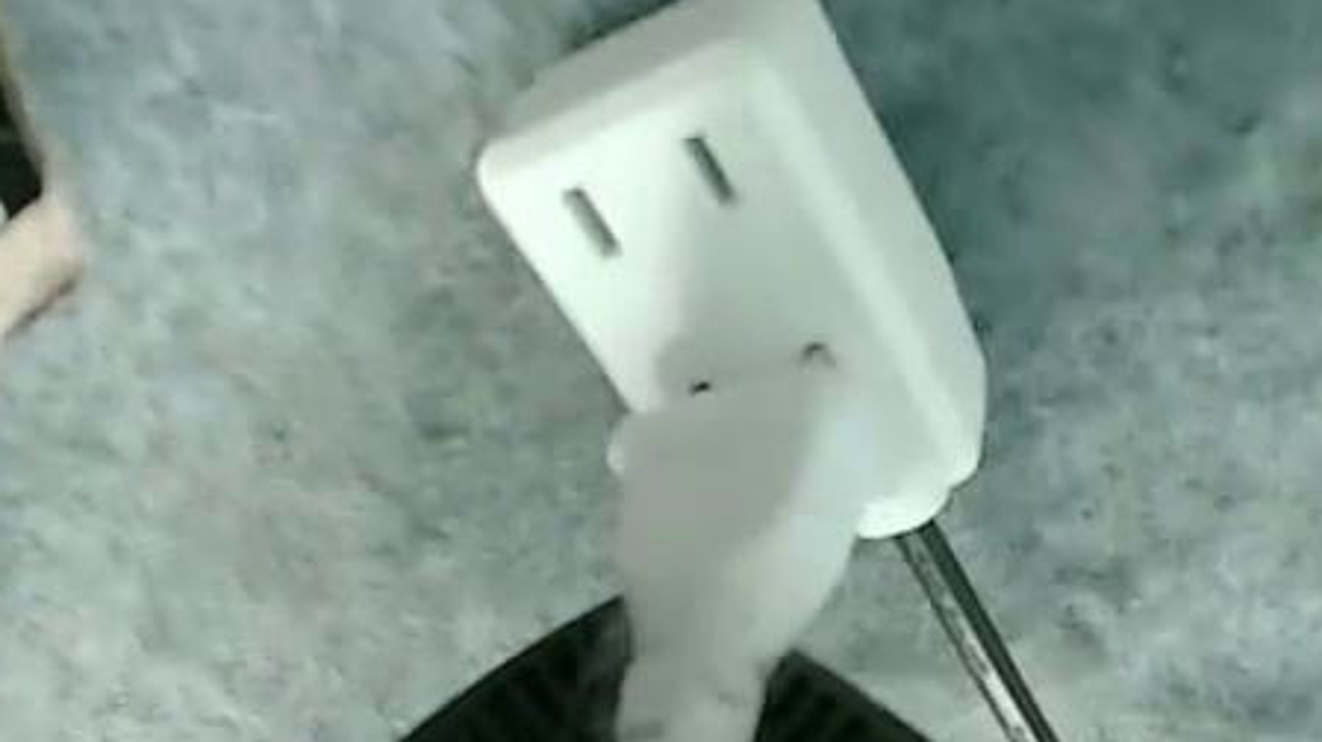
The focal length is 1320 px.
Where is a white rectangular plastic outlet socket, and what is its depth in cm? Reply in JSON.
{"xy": [699, 184], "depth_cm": 11.1}
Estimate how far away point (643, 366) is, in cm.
11.9
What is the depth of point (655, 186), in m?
0.112
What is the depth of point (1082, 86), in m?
0.122
